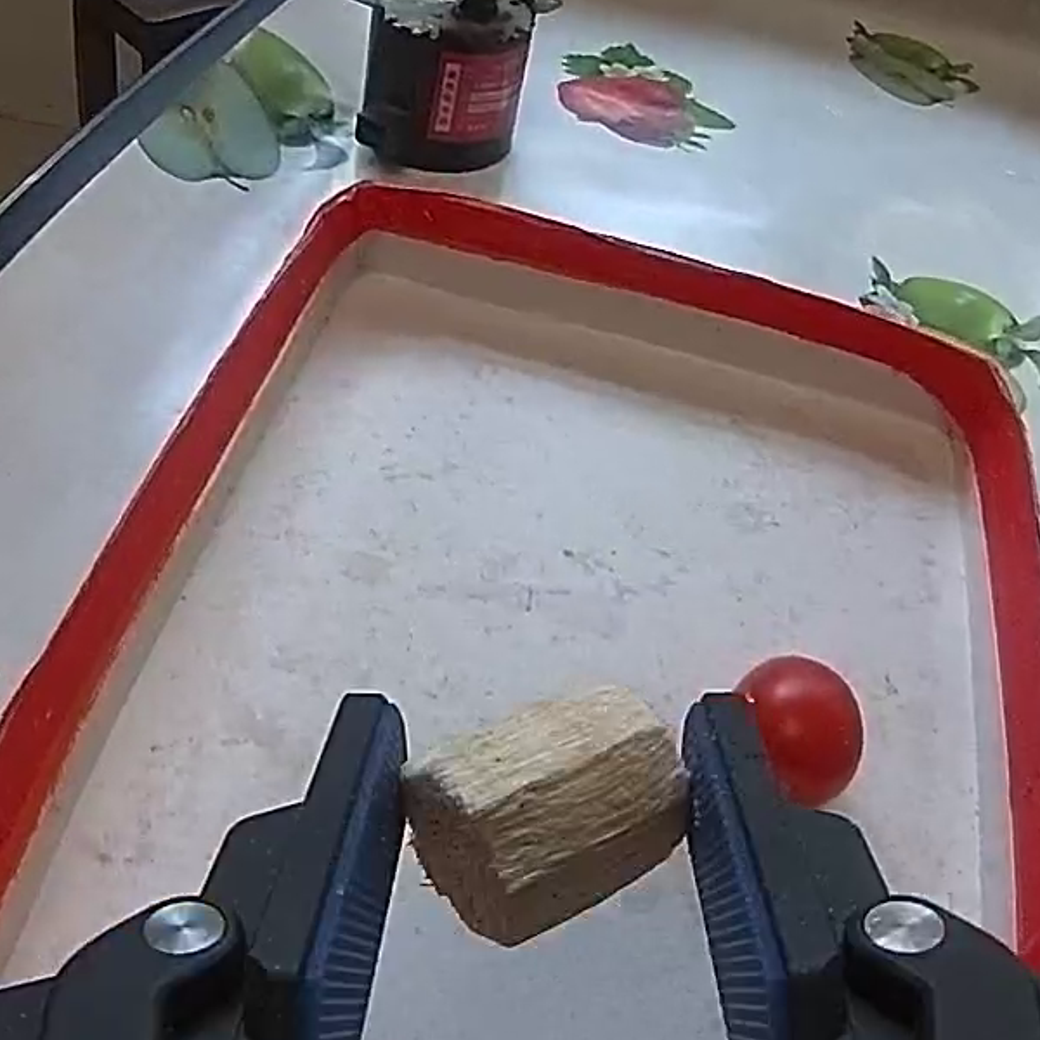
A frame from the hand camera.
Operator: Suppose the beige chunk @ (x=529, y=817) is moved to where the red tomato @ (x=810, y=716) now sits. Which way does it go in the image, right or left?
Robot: Right
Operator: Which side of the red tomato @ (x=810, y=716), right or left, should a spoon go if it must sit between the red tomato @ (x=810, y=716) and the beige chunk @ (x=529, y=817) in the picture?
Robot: Left
